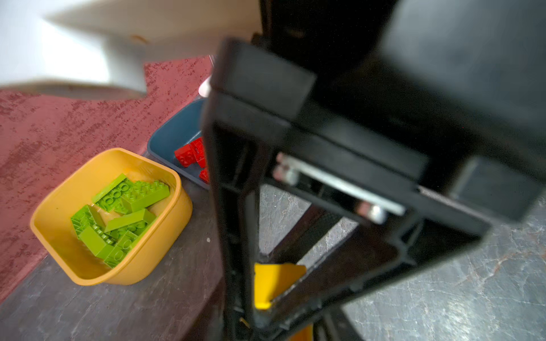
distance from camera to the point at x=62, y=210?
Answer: It's 34 cm away.
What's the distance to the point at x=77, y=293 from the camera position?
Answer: Estimated at 28 cm.
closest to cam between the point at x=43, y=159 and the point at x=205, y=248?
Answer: The nearer one is the point at x=205, y=248.
